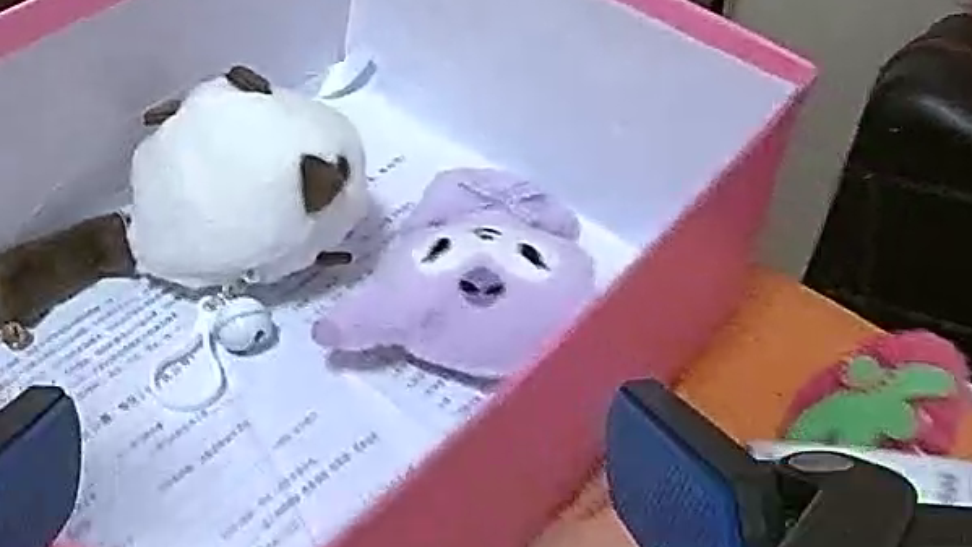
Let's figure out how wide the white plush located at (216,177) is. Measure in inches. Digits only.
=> 3.1
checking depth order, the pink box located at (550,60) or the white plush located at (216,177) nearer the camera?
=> white plush
